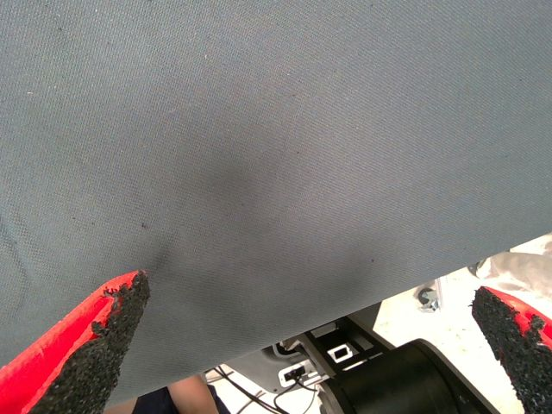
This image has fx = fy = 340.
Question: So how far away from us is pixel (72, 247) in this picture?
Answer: About 0.128 metres.

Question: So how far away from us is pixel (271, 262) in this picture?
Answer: About 0.157 metres.

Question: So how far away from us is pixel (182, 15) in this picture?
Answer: About 0.118 metres.

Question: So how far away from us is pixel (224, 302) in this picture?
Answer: About 0.155 metres.

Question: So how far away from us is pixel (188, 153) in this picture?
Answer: About 0.132 metres.

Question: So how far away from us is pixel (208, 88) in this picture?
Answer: About 0.128 metres.

